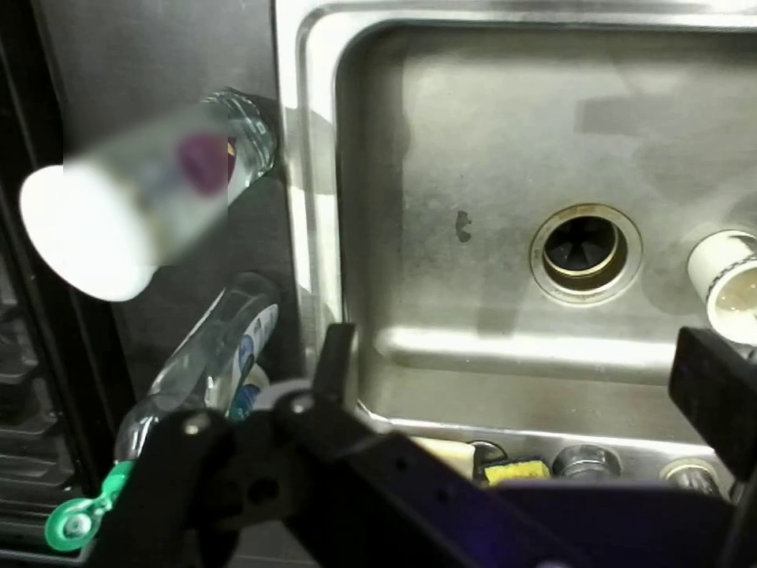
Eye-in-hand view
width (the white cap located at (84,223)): 2 inches
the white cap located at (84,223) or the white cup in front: The white cap
